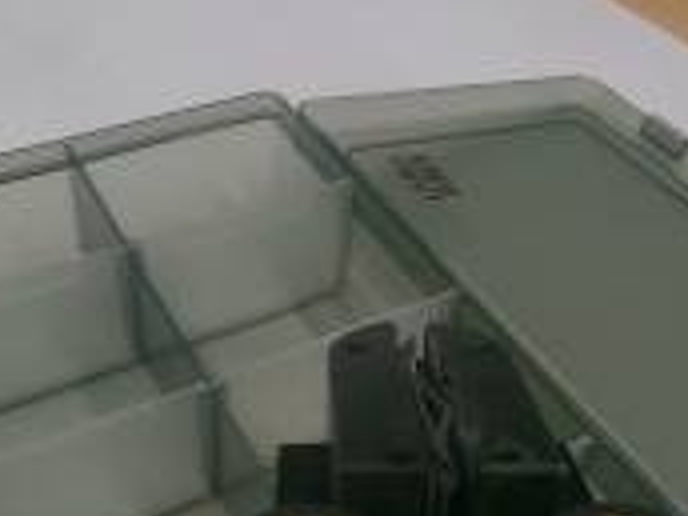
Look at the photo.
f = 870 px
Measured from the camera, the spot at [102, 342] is 223 mm away.
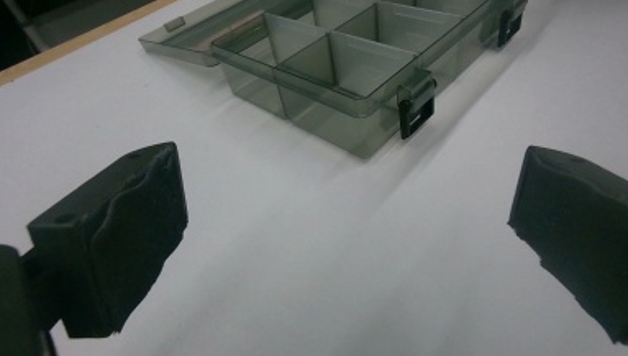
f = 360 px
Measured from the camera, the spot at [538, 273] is 141 mm away.
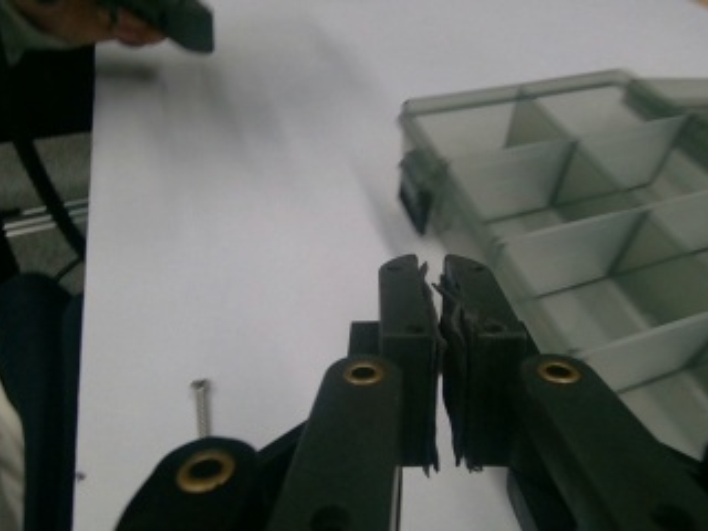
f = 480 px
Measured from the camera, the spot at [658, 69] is 329 mm away.
